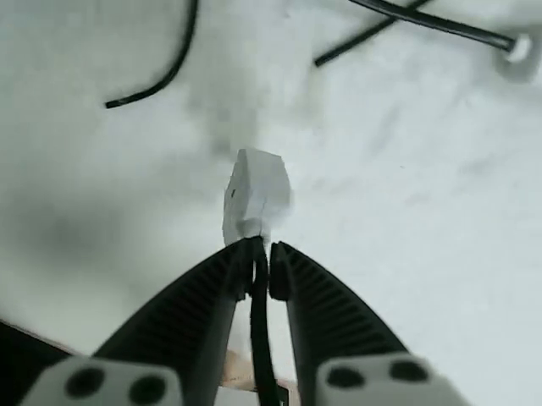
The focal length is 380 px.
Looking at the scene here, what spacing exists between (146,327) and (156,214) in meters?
0.129

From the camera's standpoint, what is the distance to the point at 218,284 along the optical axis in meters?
0.109

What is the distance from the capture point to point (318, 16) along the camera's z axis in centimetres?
17.7

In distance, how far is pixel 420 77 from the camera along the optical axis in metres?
0.186

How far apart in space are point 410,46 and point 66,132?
17.4cm

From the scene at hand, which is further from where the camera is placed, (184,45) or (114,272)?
(114,272)

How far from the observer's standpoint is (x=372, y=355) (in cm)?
8.3

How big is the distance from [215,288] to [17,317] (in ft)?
0.646

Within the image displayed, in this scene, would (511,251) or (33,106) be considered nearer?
(33,106)

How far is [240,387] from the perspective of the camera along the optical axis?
0.774 ft

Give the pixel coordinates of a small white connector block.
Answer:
(257, 194)

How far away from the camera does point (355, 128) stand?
0.195 metres

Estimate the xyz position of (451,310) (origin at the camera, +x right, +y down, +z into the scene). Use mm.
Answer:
(112, 68, 233)

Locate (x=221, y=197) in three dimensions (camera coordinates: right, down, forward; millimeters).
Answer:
(-25, -1, 209)

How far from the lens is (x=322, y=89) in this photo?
18.9 centimetres

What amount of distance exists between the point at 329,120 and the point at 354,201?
1.84 inches

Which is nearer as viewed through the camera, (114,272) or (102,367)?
(102,367)

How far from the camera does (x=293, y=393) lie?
25.3cm
